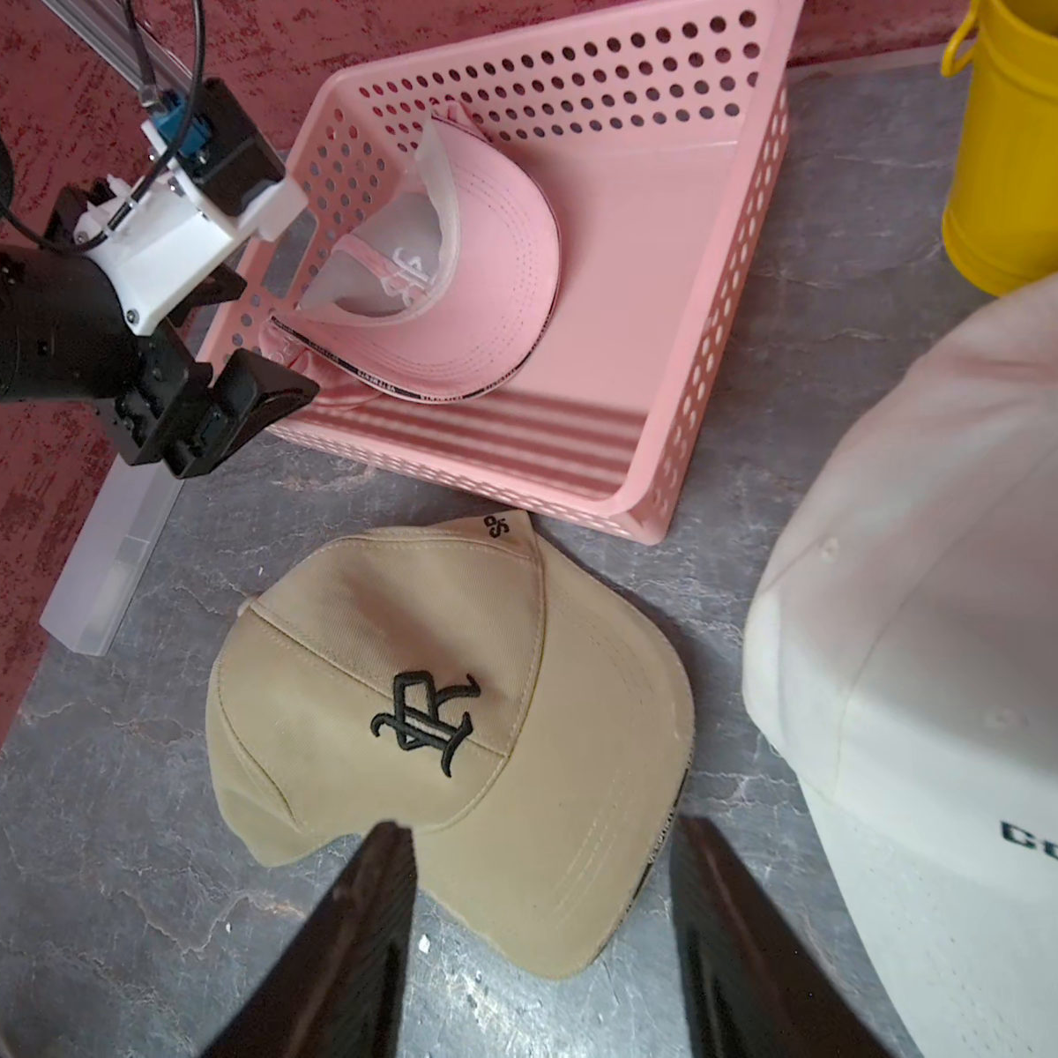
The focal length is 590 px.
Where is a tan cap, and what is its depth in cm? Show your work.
Location: (441, 685)
Endpoints: (235, 624), (674, 801)
Size in the image = √((674 − 235)² + (801 − 624)²) = 473 px
Actual size ≈ 21.5 cm
Distance = focal length × actual size ÷ size in the image = 590 × 21.5 ÷ 473 = 26.8 cm
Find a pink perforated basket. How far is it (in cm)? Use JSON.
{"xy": [629, 100], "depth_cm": 35.9}
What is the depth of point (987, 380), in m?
0.17
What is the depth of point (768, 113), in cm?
25.5
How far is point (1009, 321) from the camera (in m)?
0.18
